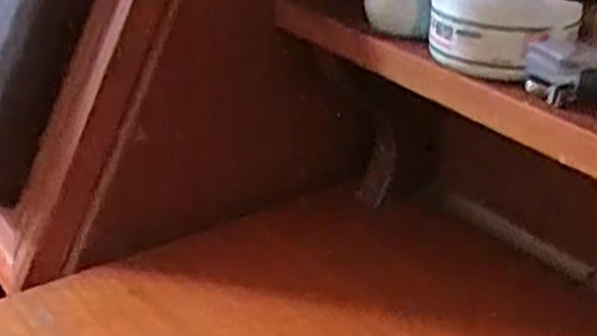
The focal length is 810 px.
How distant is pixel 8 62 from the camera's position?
0.685m

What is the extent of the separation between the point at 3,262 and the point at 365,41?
33.6 cm

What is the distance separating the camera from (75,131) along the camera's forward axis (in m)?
0.747

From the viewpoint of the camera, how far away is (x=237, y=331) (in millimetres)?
536

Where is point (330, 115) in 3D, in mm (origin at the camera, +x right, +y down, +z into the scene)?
(25, -41, 628)

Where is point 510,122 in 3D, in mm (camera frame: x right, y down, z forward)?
(122, -26, 458)

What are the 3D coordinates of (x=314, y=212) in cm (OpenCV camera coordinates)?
(1.5, 4.1, 75.7)

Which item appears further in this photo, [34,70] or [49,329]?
[34,70]

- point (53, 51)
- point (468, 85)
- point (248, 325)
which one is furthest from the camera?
point (53, 51)

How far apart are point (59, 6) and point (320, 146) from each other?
0.228 m

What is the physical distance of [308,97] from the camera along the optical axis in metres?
0.593

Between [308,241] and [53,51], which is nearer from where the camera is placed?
[53,51]

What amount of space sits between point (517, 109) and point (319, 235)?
1.161ft

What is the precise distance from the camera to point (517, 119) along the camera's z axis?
1.494 feet

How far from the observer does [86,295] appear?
1.879ft

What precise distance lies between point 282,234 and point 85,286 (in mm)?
213

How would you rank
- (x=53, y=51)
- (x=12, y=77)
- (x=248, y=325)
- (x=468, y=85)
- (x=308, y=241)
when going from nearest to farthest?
(x=468, y=85) < (x=248, y=325) < (x=53, y=51) < (x=12, y=77) < (x=308, y=241)

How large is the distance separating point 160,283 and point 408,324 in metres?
0.178

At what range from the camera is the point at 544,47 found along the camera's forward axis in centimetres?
45.7

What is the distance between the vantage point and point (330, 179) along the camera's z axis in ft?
2.381

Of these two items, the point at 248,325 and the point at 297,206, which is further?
the point at 297,206

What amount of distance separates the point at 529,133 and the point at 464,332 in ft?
0.535

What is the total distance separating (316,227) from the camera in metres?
0.772
